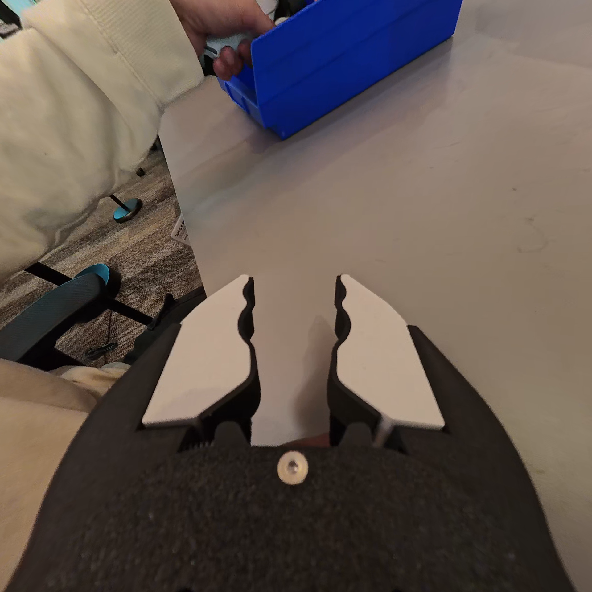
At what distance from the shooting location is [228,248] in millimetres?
261

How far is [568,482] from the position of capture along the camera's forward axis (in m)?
0.115

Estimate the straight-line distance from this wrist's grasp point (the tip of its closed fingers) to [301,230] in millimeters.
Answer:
113

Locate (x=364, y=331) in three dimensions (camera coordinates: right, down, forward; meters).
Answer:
(0.024, 0.013, 0.089)

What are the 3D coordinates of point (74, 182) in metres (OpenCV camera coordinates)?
(-0.220, -0.113, 0.246)

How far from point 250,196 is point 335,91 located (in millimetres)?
174

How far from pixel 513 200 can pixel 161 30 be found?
0.327 meters

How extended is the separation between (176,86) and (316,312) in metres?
0.266

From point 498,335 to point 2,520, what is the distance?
1.156 feet

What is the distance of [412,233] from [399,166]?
8.7 centimetres

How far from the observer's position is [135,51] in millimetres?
216

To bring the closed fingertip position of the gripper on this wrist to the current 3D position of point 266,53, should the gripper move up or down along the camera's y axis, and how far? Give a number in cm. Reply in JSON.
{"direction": "up", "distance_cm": 23.3}

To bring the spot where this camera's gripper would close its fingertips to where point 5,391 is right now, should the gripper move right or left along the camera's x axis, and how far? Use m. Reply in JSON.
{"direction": "left", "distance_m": 0.260}

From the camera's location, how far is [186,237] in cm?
73.1

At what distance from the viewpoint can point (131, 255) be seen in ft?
5.346

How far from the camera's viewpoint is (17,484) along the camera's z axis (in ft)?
0.609

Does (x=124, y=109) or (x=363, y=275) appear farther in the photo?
(x=124, y=109)

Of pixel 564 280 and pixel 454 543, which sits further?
pixel 564 280

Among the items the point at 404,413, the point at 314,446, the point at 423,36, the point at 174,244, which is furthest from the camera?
the point at 174,244

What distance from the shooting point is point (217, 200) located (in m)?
0.310

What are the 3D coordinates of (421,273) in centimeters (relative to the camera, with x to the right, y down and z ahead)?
(9.4, -1.6, 18.4)

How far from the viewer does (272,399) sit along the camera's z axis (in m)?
0.173

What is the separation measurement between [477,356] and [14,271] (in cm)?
42.8

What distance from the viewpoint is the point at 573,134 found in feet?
0.664

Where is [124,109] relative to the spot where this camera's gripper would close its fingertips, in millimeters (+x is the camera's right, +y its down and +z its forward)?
(-161, -166, 91)

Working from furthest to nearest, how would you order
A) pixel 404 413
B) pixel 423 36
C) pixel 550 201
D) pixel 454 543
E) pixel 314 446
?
pixel 423 36 > pixel 550 201 > pixel 314 446 > pixel 404 413 > pixel 454 543

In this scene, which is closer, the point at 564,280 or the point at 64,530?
the point at 64,530
